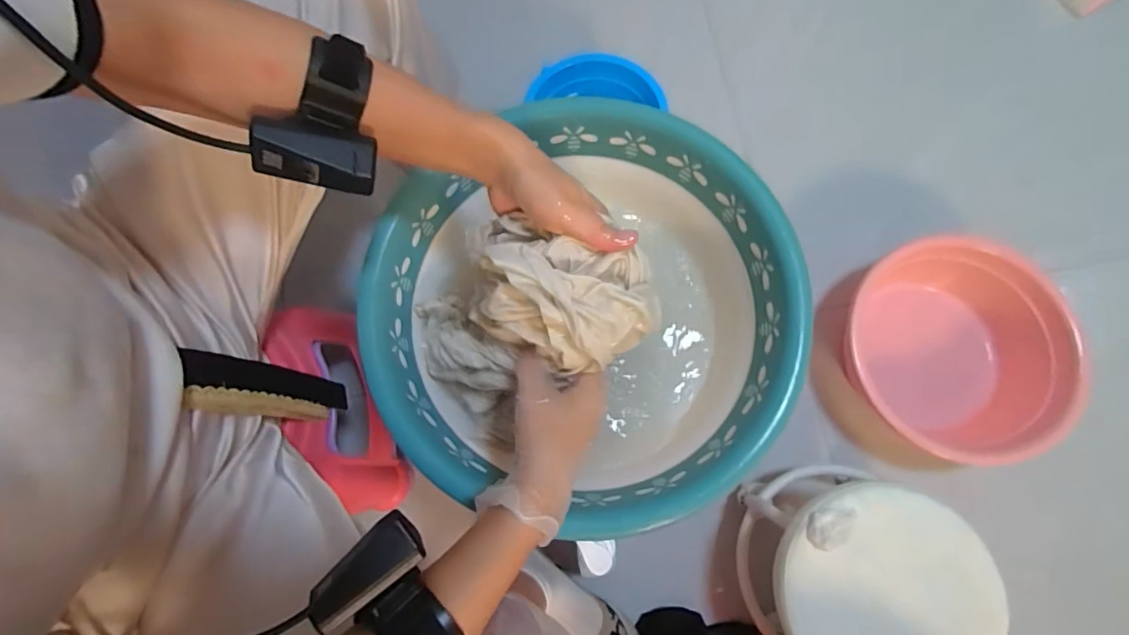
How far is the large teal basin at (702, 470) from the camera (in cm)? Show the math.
Opposite edges: (356, 316), (812, 316)
True span ≈ 42.8 cm
Span in the image = 812 - 356 = 456 px
Focal length ≈ 520 px
Depth = focal length * true span / span in the image = 520 * 42.8 / 456 = 48.8 cm
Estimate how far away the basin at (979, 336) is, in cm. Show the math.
Opposite edges: (844, 350), (1084, 350)
True span ≈ 33.5 cm
Span in the image = 1084 - 844 = 240 px
Depth = focal length * true span / span in the image = 520 * 33.5 / 240 = 72.6 cm
